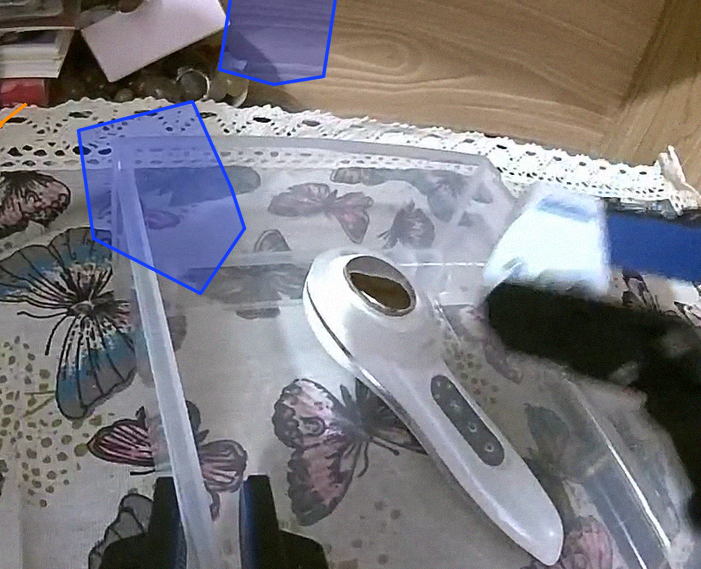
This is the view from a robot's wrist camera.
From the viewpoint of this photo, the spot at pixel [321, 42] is 15 inches away.
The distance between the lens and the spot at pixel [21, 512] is 6 inches.
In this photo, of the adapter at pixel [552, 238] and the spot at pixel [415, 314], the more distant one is the spot at pixel [415, 314].
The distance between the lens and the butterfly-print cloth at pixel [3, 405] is 7 inches.
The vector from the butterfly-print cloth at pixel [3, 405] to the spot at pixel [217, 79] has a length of 8 inches.
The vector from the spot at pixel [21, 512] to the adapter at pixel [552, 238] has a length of 7 inches.
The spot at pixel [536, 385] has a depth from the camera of 10 inches.
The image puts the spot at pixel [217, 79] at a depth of 11 inches.
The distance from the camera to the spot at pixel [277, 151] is 8 inches.
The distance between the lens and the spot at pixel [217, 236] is 9 inches.
